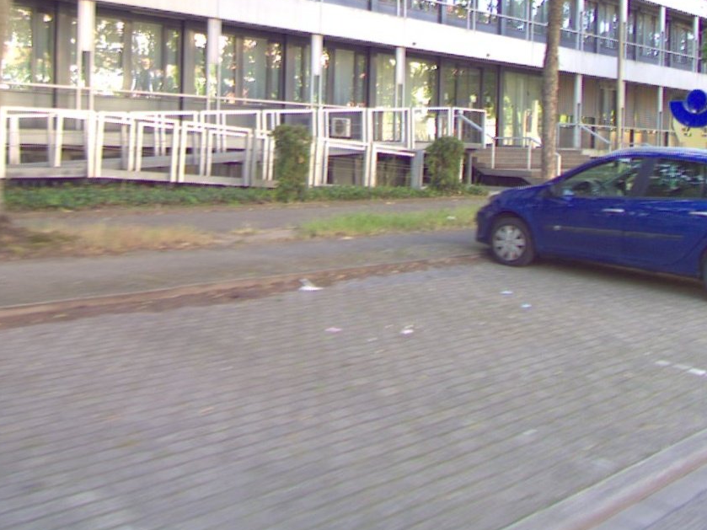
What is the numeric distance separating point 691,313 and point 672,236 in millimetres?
1300

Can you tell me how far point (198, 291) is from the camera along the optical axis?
301 inches

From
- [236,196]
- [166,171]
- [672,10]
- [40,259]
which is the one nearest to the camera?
[40,259]

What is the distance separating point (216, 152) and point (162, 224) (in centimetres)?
771

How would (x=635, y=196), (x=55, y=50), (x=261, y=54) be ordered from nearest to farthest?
(x=635, y=196) → (x=55, y=50) → (x=261, y=54)

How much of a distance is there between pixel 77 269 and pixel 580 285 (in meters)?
5.29

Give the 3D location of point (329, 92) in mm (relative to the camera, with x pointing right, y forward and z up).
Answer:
(-724, 25649, 5113)

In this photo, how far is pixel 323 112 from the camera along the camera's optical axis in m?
23.1

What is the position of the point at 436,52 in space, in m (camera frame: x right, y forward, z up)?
(2.82, 29.17, 7.07)

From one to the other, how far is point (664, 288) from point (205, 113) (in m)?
11.2

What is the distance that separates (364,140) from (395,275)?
522 inches

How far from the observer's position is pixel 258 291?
7.93 meters

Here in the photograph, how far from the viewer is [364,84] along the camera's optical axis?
26.8 metres

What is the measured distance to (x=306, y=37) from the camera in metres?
24.5

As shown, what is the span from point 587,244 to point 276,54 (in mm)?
15587

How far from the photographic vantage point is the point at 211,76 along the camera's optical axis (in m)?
20.6

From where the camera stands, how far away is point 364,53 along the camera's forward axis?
26.6 m

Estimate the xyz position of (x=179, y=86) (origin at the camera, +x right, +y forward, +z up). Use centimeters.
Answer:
(-458, 2138, 450)

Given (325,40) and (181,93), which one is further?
(325,40)

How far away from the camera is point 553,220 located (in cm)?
1037

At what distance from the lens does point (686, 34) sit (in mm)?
46931

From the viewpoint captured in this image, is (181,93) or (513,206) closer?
(513,206)

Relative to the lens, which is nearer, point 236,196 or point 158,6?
point 236,196
